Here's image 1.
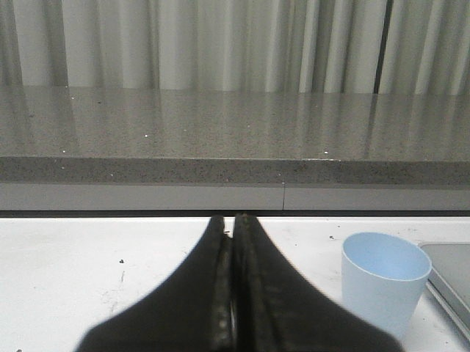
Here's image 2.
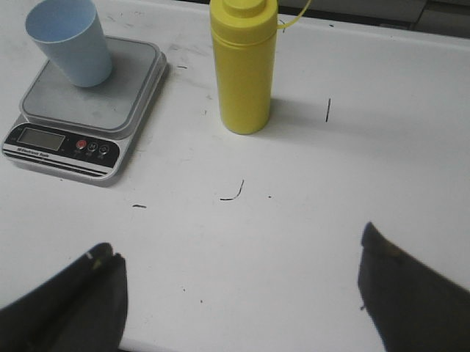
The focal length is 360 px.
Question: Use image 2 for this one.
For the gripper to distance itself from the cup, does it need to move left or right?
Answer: Right

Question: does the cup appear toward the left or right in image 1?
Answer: Right

